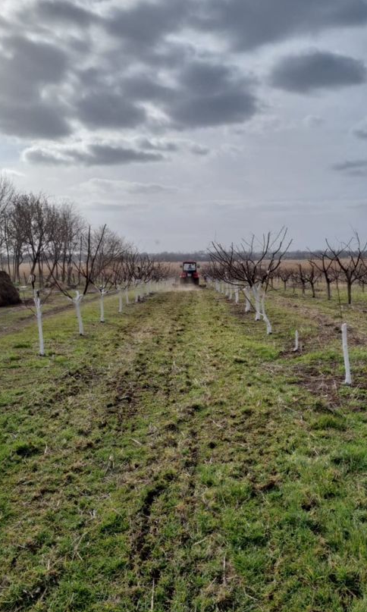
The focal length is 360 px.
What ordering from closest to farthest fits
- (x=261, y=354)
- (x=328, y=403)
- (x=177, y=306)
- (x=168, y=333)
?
(x=328, y=403) < (x=261, y=354) < (x=168, y=333) < (x=177, y=306)

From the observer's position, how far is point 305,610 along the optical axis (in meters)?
3.18

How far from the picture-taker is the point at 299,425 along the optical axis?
602 centimetres

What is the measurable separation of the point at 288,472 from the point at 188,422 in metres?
2.07

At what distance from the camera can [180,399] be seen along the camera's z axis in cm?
753

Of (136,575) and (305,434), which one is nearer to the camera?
(136,575)

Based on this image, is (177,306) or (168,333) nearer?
(168,333)

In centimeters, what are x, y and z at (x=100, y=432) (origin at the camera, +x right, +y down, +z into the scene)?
(-139, 212, 618)

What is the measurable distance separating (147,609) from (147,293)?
32.2m

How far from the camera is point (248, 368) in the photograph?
30.1ft

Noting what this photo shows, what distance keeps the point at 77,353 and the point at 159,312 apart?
9733mm

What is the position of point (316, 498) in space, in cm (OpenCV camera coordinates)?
(157, 227, 436)

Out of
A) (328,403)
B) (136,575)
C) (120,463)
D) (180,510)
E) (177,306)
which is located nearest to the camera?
(136,575)

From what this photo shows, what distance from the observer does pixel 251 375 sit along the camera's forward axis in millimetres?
8710

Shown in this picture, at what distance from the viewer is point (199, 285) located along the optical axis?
1857 inches

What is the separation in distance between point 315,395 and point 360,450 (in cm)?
216

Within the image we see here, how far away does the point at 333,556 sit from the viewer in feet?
11.9

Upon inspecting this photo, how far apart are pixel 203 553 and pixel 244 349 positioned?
25.0ft

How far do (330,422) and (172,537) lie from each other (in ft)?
10.8

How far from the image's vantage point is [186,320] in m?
17.5

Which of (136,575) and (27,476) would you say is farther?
(27,476)

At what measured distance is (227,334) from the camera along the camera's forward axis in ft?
44.8

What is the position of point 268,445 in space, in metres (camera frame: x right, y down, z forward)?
(1.29, 2.12, 5.60)
